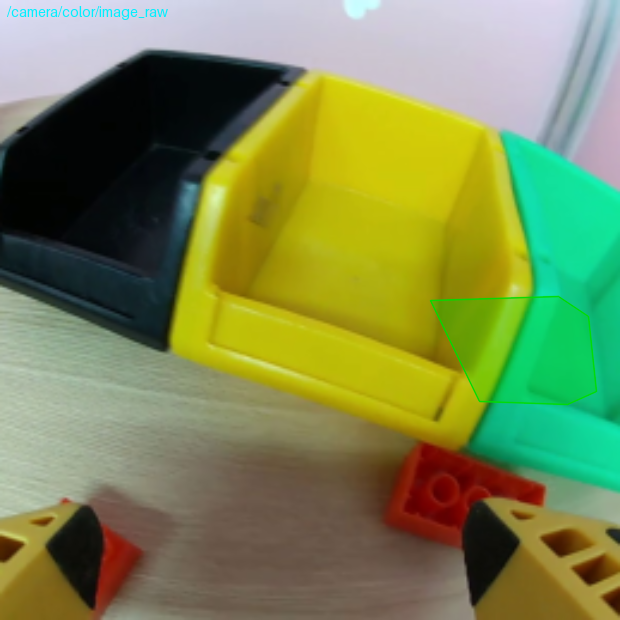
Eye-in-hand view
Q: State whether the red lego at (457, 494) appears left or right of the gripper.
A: right
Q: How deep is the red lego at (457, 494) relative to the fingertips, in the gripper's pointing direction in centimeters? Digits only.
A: 3.8
